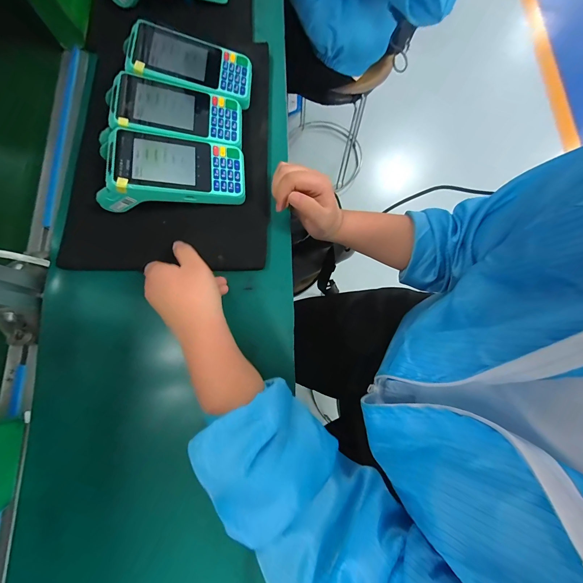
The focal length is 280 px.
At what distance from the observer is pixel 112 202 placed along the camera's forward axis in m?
0.331

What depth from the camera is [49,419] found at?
1.114 ft

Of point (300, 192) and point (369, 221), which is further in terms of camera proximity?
point (369, 221)

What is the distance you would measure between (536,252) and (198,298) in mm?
280

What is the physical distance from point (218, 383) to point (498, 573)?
208 millimetres

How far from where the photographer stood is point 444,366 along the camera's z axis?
0.225 metres

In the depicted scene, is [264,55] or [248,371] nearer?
[248,371]

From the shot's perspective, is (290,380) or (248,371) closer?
(248,371)

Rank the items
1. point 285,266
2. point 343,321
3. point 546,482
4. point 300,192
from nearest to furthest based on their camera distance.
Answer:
point 546,482 → point 300,192 → point 285,266 → point 343,321

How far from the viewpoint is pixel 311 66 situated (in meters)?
0.757

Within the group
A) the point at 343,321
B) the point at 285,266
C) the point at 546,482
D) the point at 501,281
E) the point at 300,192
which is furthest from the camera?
the point at 343,321

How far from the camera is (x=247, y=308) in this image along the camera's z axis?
344 mm

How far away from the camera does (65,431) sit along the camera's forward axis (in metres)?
0.354

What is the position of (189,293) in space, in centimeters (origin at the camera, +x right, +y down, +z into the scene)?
(-10.0, 0.2, 27.2)

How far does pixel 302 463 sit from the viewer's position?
0.717 feet

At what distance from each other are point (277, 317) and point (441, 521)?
0.767 feet

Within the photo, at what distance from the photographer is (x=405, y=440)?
0.241 m

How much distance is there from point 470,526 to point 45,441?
17.14 inches

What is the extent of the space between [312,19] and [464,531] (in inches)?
34.53

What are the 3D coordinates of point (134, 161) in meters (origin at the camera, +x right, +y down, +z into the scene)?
(-0.176, -0.145, 0.312)

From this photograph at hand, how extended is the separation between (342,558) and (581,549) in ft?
0.462

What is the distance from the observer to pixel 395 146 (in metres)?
1.575

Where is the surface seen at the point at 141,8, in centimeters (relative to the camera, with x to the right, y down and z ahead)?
(-23.7, -44.8, 44.1)
